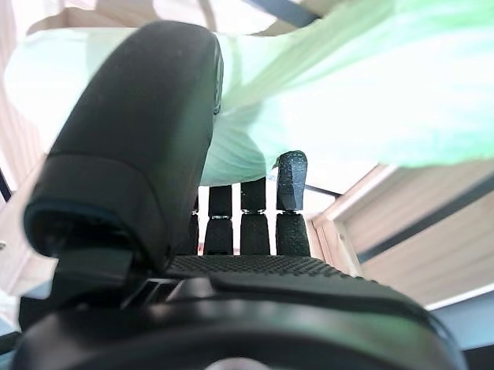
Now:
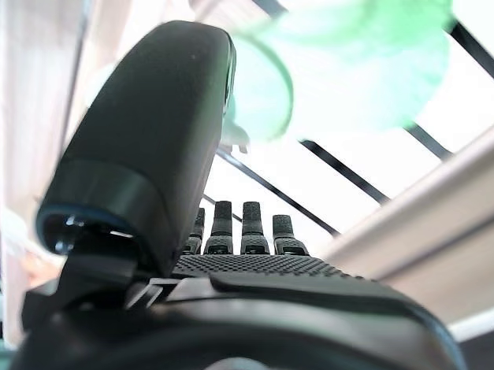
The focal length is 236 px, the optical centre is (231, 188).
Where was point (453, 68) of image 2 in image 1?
out of view
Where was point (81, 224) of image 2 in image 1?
on the gripper
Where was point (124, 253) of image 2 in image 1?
on the gripper
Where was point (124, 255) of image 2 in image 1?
on the gripper
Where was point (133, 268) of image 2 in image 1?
on the gripper
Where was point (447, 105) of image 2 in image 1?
out of view
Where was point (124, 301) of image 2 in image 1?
on the gripper
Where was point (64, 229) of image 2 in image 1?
on the gripper
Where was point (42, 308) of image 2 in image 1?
on the gripper
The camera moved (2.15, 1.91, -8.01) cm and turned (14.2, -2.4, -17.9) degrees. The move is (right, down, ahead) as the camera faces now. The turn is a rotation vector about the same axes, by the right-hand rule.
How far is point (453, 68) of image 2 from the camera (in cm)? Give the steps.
In image 1: out of view, so can't triangulate
Estimated depth ≈ 20.7 cm
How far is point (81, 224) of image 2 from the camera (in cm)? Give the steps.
In image 1: it moves with the camera, so can't triangulate
Estimated depth ≈ 5.4 cm
